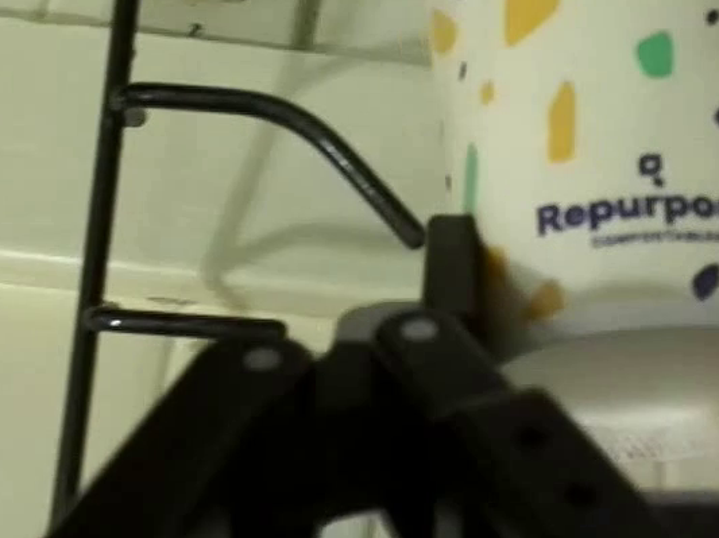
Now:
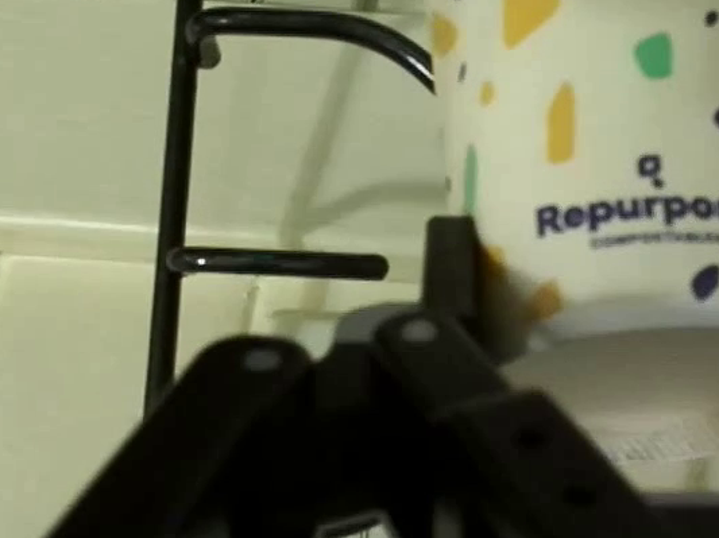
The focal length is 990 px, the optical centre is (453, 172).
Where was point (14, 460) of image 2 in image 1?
out of view
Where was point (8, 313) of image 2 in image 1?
out of view
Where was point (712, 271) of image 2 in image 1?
moved
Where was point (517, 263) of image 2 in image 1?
moved
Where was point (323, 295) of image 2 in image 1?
hidden
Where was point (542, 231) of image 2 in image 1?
moved
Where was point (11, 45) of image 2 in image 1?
out of view
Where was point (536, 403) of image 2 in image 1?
on the gripper
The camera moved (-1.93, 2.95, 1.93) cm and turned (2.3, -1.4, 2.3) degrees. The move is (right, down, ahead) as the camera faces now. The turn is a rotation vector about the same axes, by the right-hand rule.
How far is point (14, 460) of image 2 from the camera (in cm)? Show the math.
Match in image 1: out of view, so can't triangulate
Depth by eye ≈ 28.2 cm
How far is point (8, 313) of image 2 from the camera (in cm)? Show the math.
Match in image 1: out of view, so can't triangulate
Depth by eye ≈ 30.8 cm
